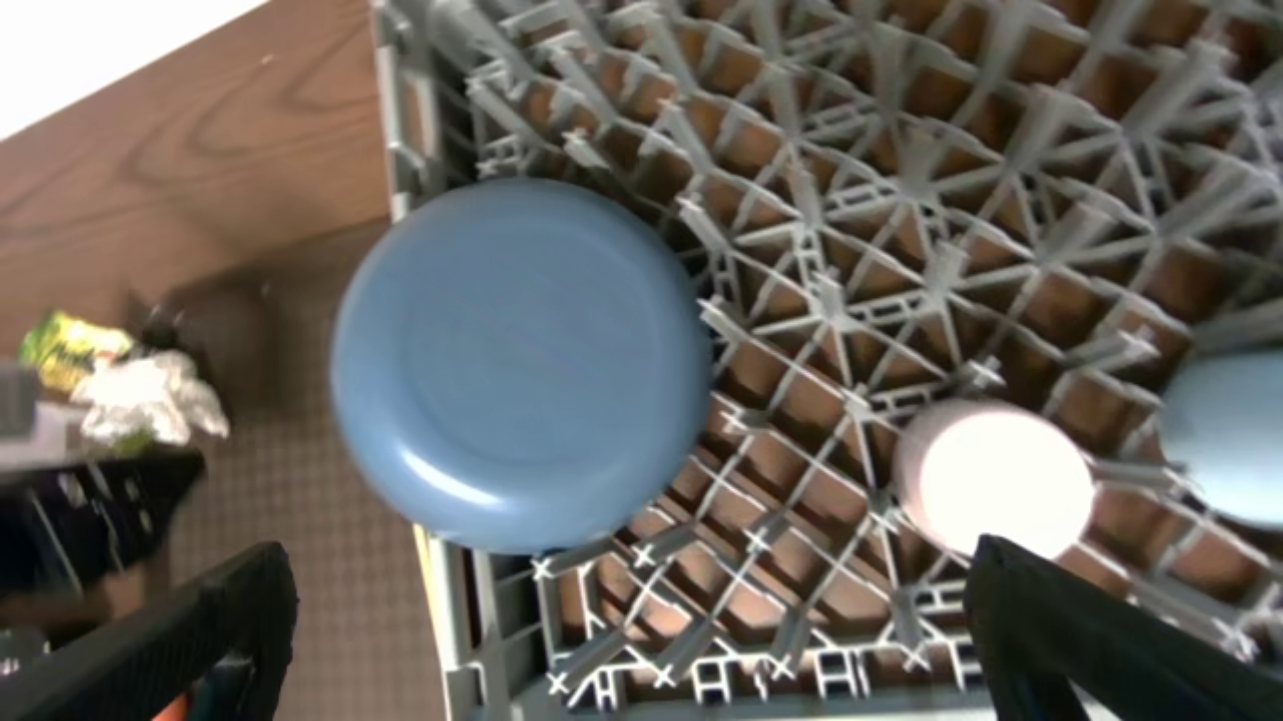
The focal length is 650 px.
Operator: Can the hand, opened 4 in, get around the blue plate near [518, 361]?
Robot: No
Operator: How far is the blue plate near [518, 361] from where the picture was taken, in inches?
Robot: 11.9 in, roughly.
